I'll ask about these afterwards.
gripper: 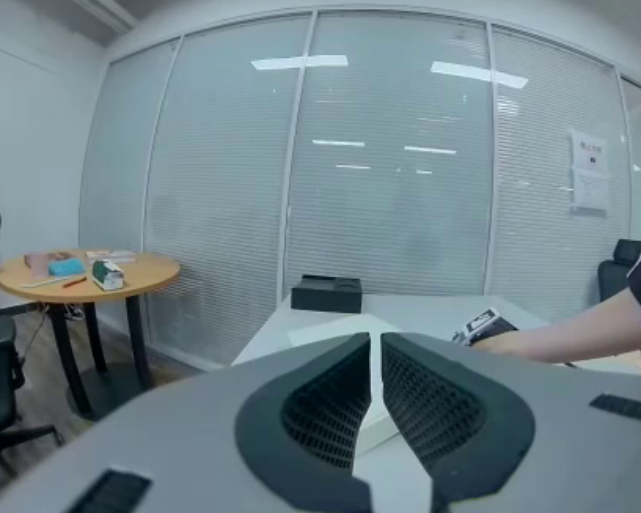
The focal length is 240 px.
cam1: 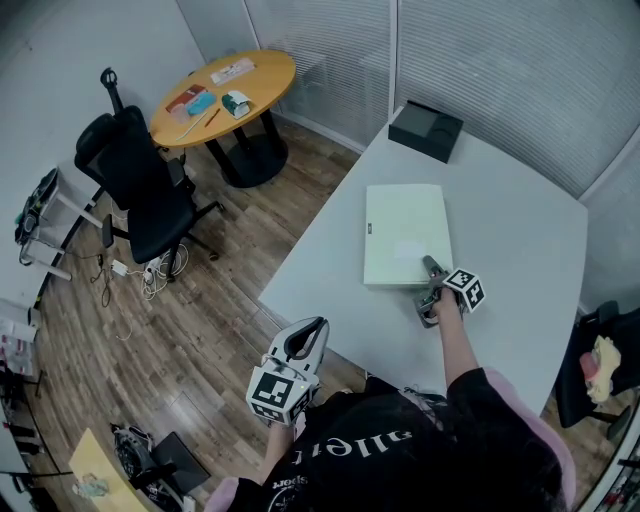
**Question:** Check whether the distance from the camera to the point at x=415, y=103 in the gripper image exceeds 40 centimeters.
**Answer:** yep

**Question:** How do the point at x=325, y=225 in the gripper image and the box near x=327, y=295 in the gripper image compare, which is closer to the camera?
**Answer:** the box near x=327, y=295 in the gripper image

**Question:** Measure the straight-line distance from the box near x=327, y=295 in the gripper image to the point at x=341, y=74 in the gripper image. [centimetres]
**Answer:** 110.1 centimeters

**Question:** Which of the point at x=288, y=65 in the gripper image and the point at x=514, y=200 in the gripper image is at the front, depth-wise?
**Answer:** the point at x=514, y=200 in the gripper image

